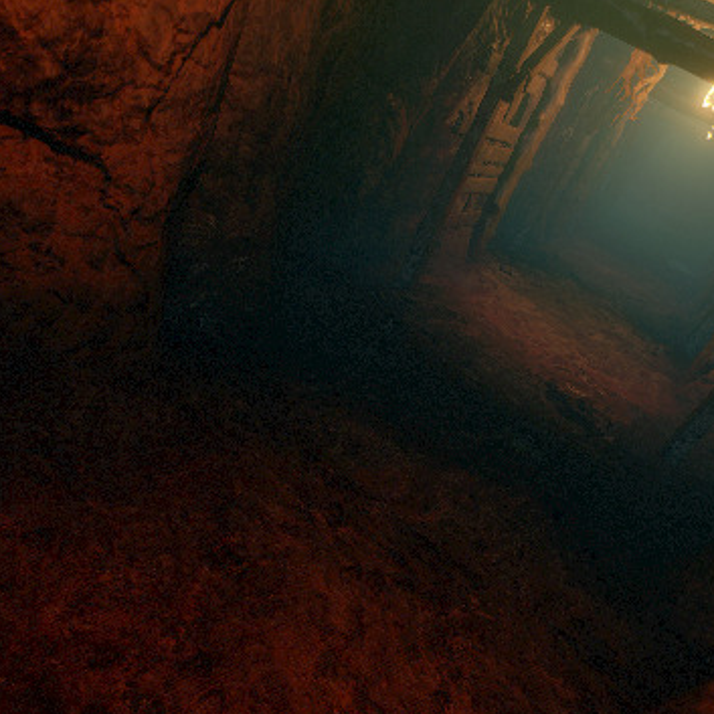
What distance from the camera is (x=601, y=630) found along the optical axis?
4575 mm

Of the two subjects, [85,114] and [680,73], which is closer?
[85,114]

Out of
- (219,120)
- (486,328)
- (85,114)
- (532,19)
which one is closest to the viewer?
(85,114)

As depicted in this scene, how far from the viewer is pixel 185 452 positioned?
174 inches

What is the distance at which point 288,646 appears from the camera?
3.35 m

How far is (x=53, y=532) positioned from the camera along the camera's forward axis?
3.37 m

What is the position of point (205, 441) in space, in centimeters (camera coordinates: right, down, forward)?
(-109, 63, 460)

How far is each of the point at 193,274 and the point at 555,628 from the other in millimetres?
4056

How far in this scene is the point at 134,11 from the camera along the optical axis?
150 inches

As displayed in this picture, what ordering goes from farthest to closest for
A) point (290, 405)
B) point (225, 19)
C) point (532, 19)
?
1. point (532, 19)
2. point (290, 405)
3. point (225, 19)

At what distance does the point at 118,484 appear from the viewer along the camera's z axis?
400 centimetres

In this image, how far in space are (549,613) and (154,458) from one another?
303 cm

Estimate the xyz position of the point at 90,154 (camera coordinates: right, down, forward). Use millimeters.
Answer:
(-1600, -1182, 4039)

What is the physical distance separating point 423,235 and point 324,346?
2865 millimetres

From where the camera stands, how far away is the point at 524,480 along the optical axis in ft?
18.8

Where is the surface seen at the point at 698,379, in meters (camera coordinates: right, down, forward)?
(5.28, 0.40, 10.06)

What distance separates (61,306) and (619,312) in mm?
11273

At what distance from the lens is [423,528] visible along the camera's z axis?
16.1 feet

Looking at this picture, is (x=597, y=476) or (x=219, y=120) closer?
(x=219, y=120)

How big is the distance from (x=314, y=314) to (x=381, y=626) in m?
4.28

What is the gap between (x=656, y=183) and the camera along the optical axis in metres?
29.7

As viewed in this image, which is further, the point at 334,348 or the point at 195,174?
the point at 334,348

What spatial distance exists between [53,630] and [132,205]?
8.83 ft
